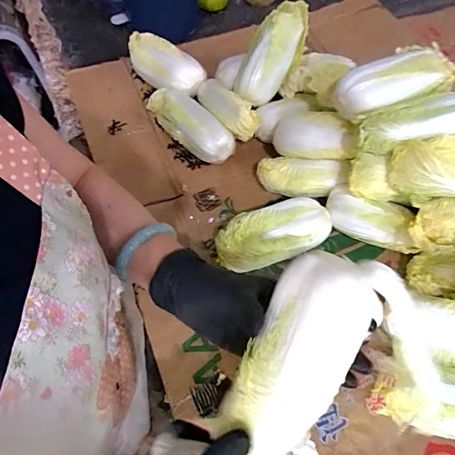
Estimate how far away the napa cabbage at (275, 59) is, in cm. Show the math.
Edge pixels: (304, 1), (242, 98)
Physical size ~ 18.4 cm
Size in the image = sqrt((304 - 242)**2 + (98 - 1)**2) = 115 px
Focal length ~ 370 px
Distance from the camera = focal length * physical size / size in the image = 370 * 18.4 / 115 = 59.2 cm
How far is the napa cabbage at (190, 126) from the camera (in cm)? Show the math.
Edge pixels: (152, 92), (230, 156)
Physical size ~ 16.4 cm
Size in the image = sqrt((230 - 152)**2 + (156 - 92)**2) = 101 px
Distance from the camera = focal length * physical size / size in the image = 370 * 16.4 / 101 = 60.1 cm
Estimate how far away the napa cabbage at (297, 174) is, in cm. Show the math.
Edge pixels: (255, 174), (347, 181)
Physical size ~ 13.9 cm
Size in the image = sqrt((347 - 255)**2 + (181 - 174)**2) = 92 px
Distance from the camera = focal length * physical size / size in the image = 370 * 13.9 / 92 = 55.9 cm
